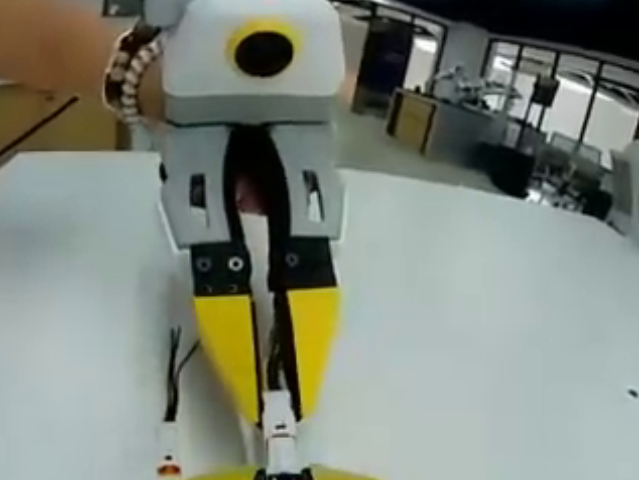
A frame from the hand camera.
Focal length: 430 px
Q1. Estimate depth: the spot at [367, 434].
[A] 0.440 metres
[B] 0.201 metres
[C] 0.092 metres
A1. B

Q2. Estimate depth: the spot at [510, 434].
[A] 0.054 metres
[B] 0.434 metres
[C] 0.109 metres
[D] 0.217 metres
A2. D

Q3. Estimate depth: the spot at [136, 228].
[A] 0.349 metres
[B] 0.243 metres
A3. A

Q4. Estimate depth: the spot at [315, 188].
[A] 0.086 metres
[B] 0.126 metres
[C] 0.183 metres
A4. C

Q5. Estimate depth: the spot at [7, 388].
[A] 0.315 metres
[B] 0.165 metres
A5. B

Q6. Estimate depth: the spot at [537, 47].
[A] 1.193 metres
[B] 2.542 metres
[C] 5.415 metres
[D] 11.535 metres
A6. C

